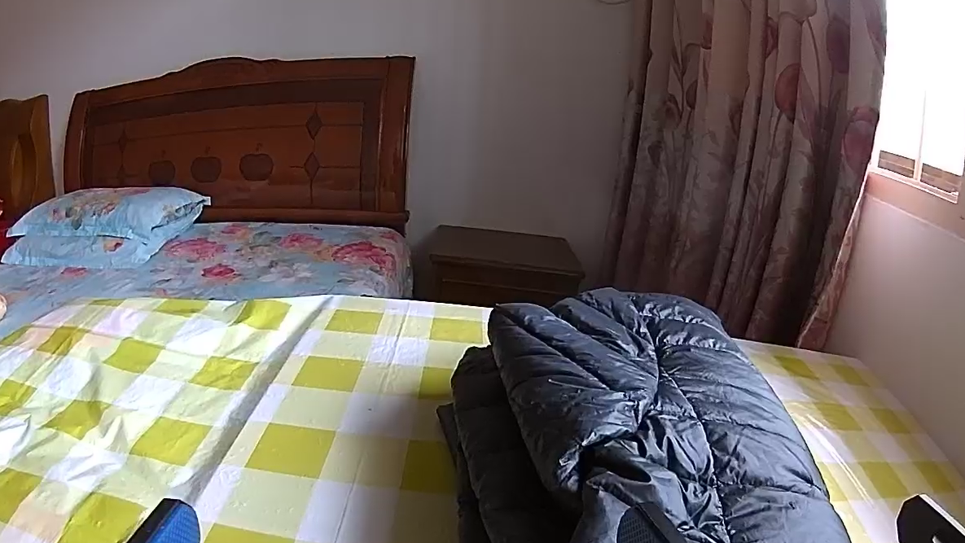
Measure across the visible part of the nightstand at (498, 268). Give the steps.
Physical size ≈ 42.7 cm
Edges: (430, 262), (583, 276)
Apparent size = √((583 − 430)² + (276 − 262)²) = 154 px
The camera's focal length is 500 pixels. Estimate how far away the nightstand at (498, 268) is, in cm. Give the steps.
Distance from the camera = focal length × physical size / apparent size = 500 × 42.7 / 154 = 138.6 cm
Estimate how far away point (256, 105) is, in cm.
142.3
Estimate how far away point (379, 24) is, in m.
1.34
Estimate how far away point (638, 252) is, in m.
1.27
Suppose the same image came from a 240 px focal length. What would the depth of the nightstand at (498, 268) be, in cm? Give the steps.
Distance from the camera = focal length × physical size / apparent size = 240 × 42.7 / 154 = 66.5 cm
